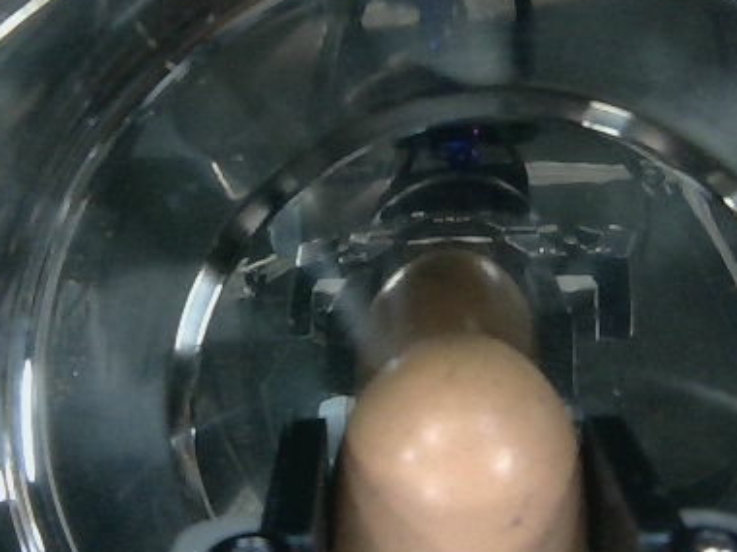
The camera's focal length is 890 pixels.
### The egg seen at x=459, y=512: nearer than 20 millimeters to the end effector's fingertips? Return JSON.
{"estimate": false}

